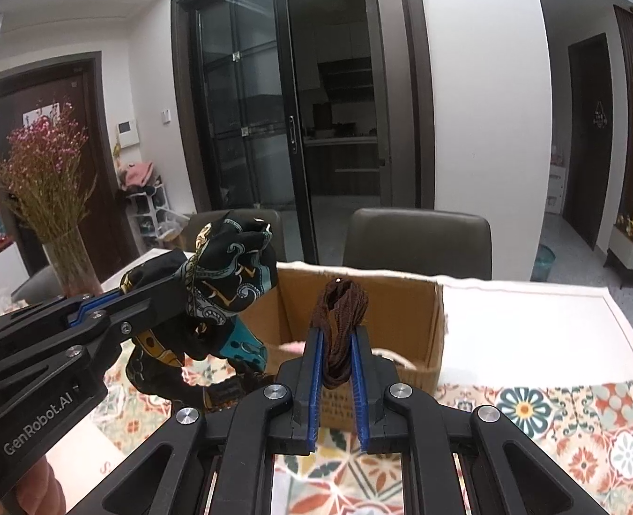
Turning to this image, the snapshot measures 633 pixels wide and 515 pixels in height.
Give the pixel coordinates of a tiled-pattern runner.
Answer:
(566,420)

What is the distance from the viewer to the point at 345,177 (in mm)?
3431

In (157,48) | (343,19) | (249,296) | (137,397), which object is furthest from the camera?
(343,19)

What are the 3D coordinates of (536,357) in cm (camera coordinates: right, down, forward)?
(35.6, 16.5, 35.0)

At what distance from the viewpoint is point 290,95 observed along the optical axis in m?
1.408

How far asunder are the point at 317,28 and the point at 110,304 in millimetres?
3894

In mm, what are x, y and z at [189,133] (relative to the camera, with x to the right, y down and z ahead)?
(-873, -836, 1701)

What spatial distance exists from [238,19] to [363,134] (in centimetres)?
229.3

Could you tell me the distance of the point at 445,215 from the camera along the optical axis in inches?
25.63

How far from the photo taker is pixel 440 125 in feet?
3.721

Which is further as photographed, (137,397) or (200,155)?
(200,155)

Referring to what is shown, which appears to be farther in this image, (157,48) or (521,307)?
(157,48)

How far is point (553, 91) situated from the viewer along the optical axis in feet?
7.006

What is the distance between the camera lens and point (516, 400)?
11.74 inches

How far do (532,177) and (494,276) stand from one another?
572mm

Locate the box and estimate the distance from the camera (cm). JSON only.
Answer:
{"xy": [406, 312], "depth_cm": 36.8}

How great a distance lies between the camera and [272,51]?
132.5 centimetres

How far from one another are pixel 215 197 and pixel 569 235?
10.933 ft

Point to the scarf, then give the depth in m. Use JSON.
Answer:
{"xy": [228, 260], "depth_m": 0.138}

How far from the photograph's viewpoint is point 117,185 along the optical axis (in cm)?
176.1
